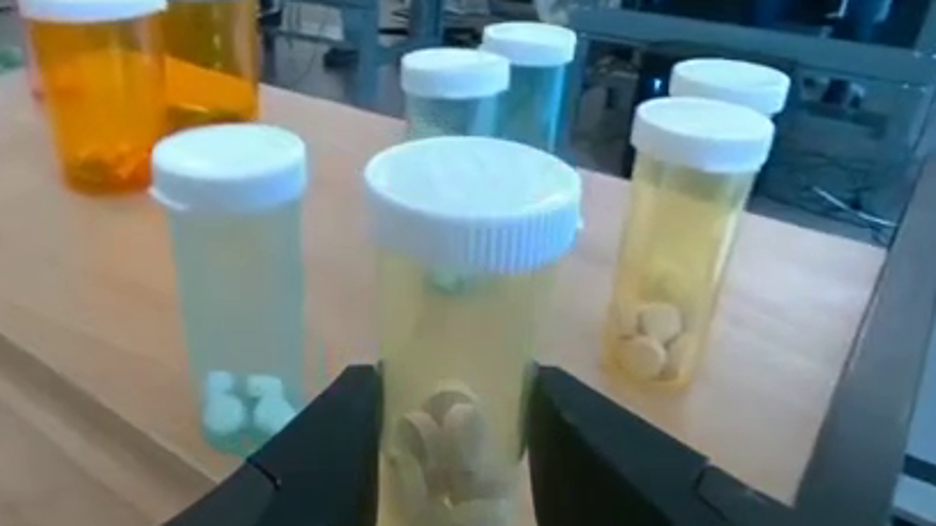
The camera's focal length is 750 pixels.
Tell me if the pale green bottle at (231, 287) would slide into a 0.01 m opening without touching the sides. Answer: Nope.
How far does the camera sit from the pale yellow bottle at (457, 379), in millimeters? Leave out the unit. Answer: 101
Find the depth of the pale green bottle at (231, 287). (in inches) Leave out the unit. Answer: 5
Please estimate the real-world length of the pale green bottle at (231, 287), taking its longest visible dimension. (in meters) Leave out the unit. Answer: 0.07
